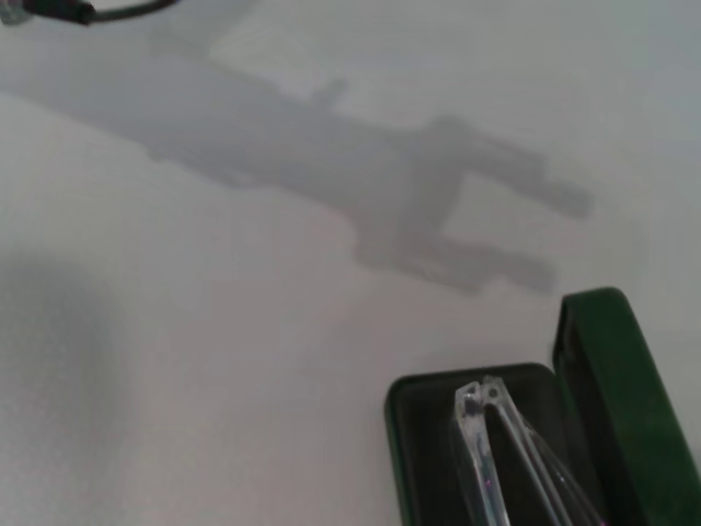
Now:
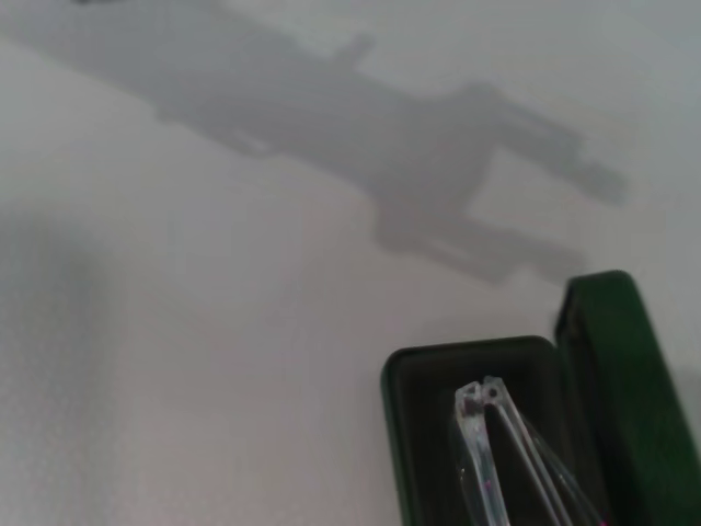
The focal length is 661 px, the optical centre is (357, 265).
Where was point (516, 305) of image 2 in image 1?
[516, 337]
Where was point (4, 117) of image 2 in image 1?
[31, 174]
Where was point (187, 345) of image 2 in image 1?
[199, 380]
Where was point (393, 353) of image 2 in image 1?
[396, 380]
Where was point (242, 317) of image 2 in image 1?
[252, 352]
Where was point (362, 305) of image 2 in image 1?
[366, 339]
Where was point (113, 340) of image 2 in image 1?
[128, 376]
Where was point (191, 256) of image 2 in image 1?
[203, 297]
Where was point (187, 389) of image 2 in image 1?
[199, 422]
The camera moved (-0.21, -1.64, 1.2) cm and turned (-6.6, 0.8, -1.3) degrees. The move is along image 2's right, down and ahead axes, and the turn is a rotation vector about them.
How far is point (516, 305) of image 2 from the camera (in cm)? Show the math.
Same point in image 1: (516, 337)
Lens distortion: small
With the camera's turn undone = (516, 337) rotated by (6.6, -0.8, 1.3) degrees = (505, 264)
Disparity in y = 264 - 305 = -41 px
Pixels from centre = 264 - 265 = -1 px
Depth = (focal length · move down - pixels from centre · move ahead) / disparity = (661 · (-1.64) - (-1) · 1.2) / (-41) = (-1084.04 - (-1.2)) / (-41) = -1082.84 / (-41) = 26.4 cm
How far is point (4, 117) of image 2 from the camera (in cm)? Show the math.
Same point in image 1: (31, 174)
Lens distortion: small
With the camera's turn undone = (31, 174) rotated by (6.6, -0.8, 1.3) degrees = (15, 86)
Disparity in y = 86 - 117 = -31 px
Pixels from centre = 86 - 265 = -179 px
Depth = (focal length · move down - pixels from centre · move ahead) / disparity = (661 · (-1.64) - (-179) · 1.2) / (-31) = (-1084.04 - (-214.8)) / (-31) = -869.24 / (-31) = 28.0 cm
